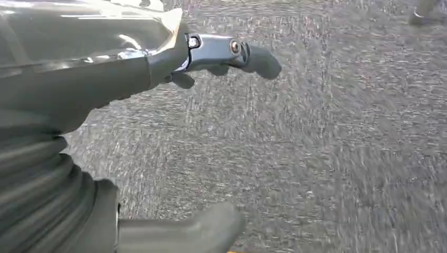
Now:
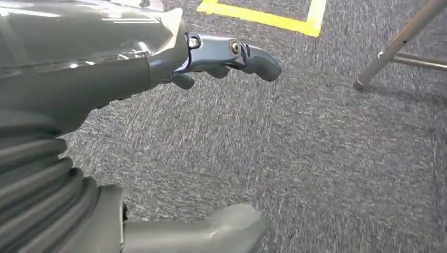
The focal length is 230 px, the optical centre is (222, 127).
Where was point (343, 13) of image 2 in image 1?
out of view
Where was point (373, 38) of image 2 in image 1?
out of view
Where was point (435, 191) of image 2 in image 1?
out of view
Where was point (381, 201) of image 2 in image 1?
out of view
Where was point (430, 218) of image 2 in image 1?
out of view
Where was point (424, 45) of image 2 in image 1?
out of view
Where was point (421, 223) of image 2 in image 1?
out of view
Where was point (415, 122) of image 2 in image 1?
out of view
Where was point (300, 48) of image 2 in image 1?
out of view
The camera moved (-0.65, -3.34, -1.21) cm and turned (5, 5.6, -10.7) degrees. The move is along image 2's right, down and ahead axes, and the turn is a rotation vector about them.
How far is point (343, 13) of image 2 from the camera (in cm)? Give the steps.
In image 1: out of view, so can't triangulate
Estimated depth ≈ 78.8 cm
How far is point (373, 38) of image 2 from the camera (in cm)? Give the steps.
In image 1: out of view, so can't triangulate
Estimated depth ≈ 76.1 cm
